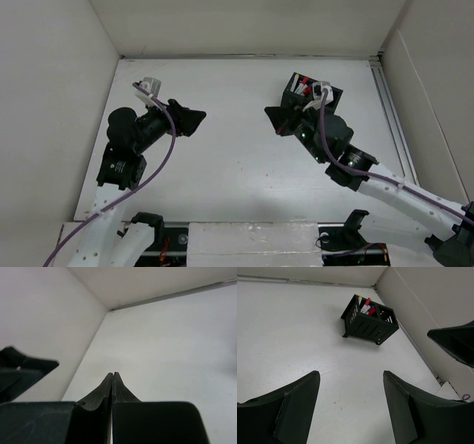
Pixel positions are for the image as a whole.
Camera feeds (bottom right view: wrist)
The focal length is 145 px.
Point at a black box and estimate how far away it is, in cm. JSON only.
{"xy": [367, 330], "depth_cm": 55.7}
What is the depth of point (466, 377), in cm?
71.7
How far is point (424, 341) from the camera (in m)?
0.820
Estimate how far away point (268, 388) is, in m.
0.365
